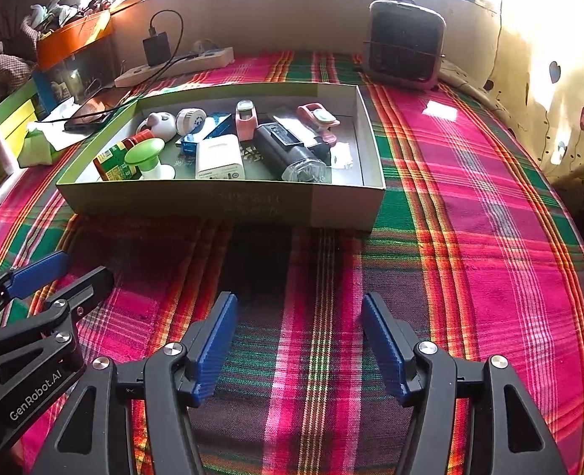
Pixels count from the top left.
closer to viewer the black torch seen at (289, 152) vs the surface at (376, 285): The surface at (376, 285)
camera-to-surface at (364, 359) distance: 0.108 meters
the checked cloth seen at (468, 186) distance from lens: 0.177 meters
